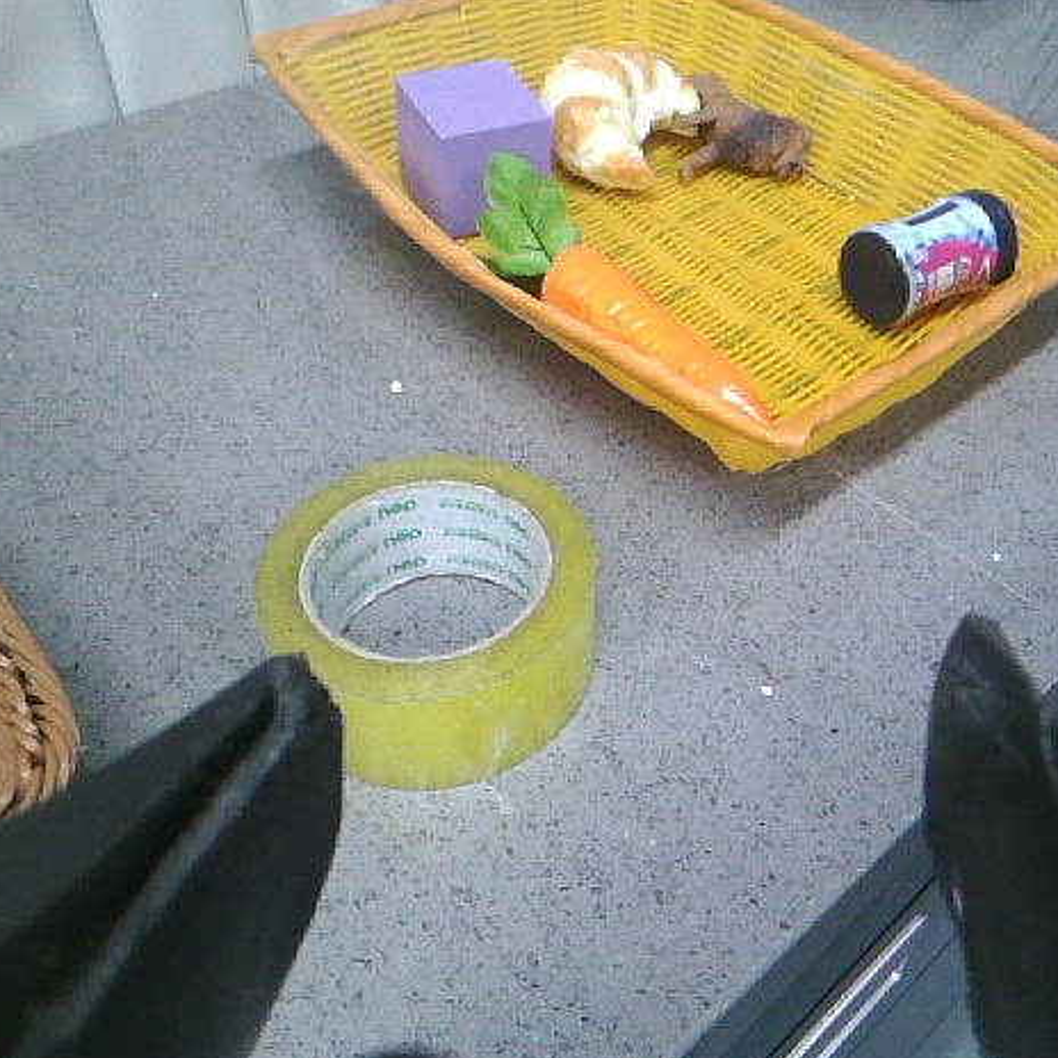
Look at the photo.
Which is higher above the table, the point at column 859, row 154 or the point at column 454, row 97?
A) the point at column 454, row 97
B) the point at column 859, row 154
A) the point at column 454, row 97

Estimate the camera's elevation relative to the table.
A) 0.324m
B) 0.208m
A) 0.324m

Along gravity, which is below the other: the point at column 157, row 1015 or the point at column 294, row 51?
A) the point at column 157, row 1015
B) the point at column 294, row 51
B) the point at column 294, row 51

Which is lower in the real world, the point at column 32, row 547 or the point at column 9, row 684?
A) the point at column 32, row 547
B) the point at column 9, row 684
A) the point at column 32, row 547

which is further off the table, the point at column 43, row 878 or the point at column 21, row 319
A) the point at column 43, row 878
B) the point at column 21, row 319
A) the point at column 43, row 878

